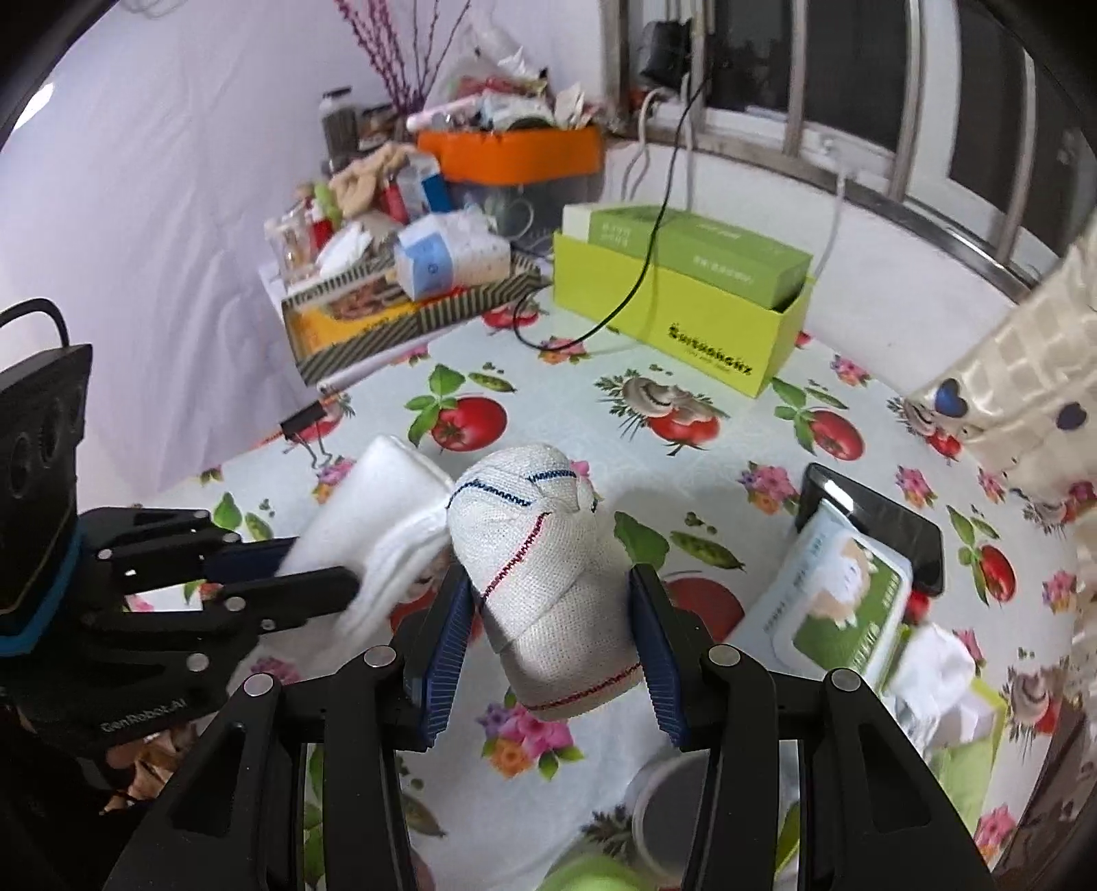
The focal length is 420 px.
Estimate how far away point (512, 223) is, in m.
0.555
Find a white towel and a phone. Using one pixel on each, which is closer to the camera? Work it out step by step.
White towel: at (546, 564), depth ≈ 10.7 cm
Phone: at (882, 518), depth ≈ 26.6 cm
Compare the depths: 10.7 < 26.6
Answer: white towel
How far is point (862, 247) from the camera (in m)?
0.330
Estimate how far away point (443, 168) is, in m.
0.521
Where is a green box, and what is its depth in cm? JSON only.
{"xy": [740, 341], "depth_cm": 34.6}
